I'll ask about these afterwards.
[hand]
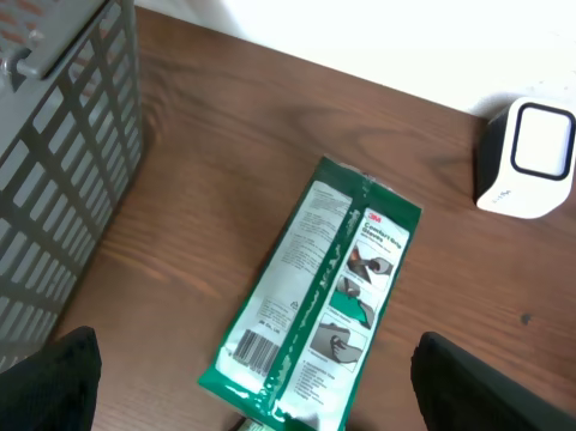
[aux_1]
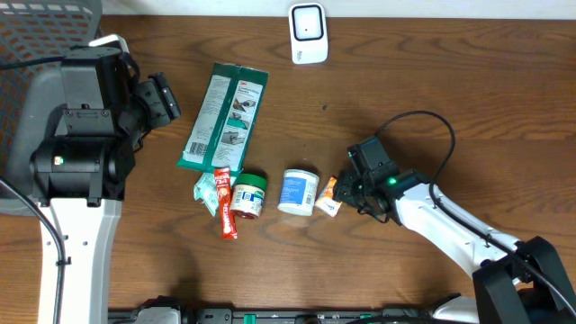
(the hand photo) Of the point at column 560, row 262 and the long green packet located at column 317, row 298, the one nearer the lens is the long green packet located at column 317, row 298.
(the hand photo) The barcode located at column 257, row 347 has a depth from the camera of 364 mm.
